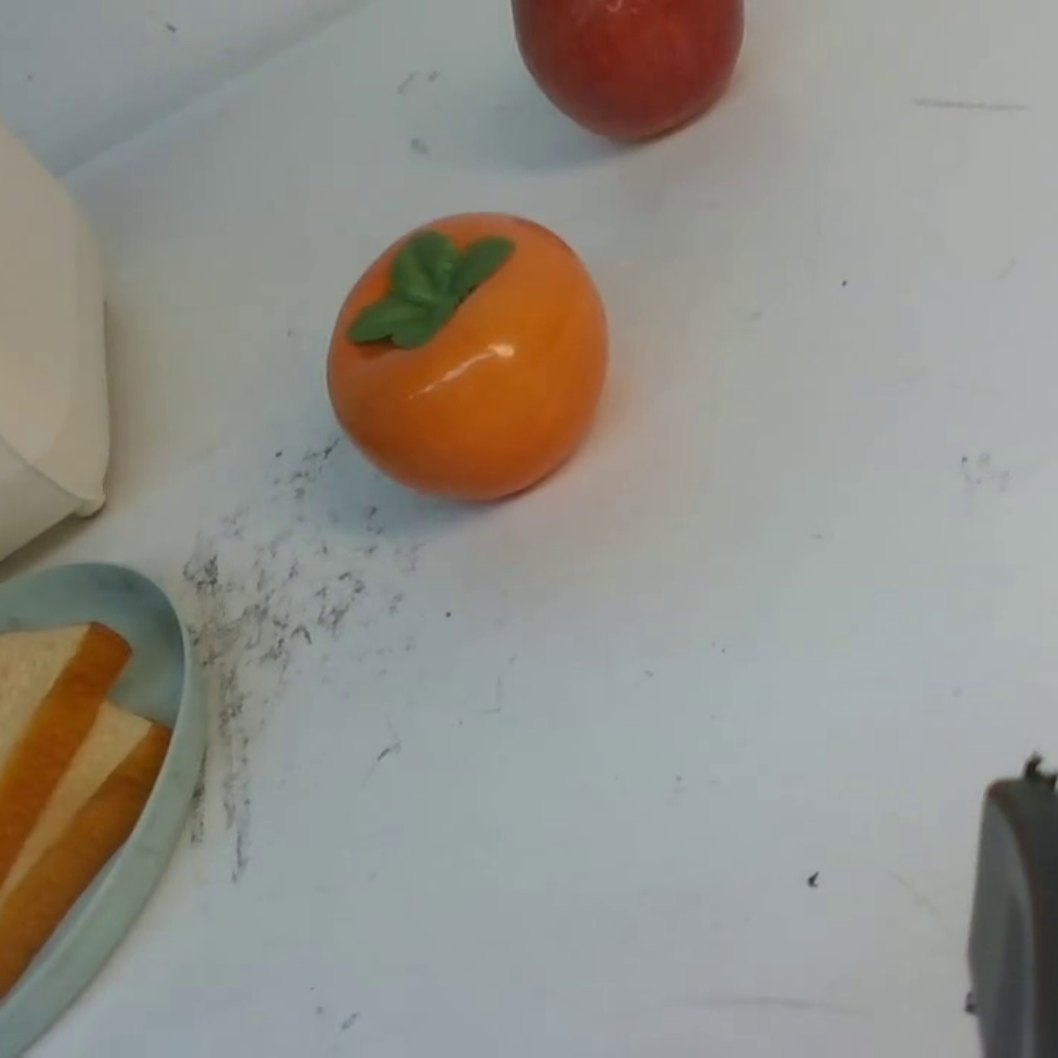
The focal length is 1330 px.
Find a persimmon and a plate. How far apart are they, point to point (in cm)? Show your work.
Persimmon: pixel (468, 350), depth ≈ 35.9 cm
Plate: pixel (56, 597), depth ≈ 45.6 cm
Gap in the image plane ≈ 16.5 cm
Depth gap = 45.6 − 35.9 = 9.7 cm
Distance = √(gap in the image plane² + depth gap²) = √(16.5² + 9.7²) = 19.1 cm
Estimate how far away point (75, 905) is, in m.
0.367
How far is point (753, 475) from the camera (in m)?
0.356
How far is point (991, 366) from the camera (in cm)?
34.1
